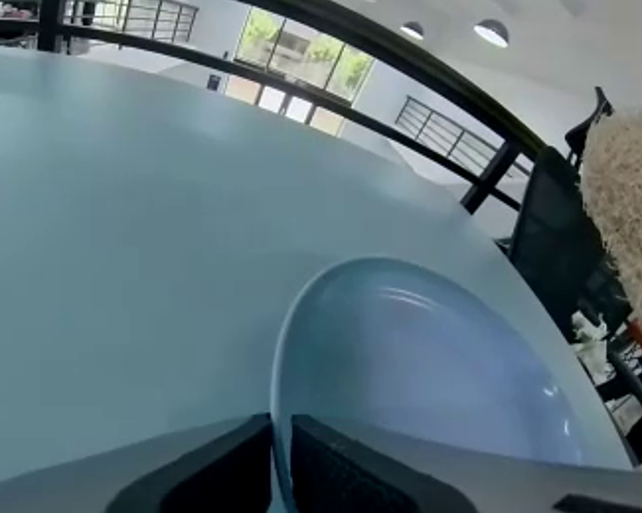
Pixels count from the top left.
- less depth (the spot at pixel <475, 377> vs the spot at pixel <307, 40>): spot at pixel <475, 377>
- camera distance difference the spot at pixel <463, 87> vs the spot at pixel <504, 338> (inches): 20
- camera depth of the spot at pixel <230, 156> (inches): 12
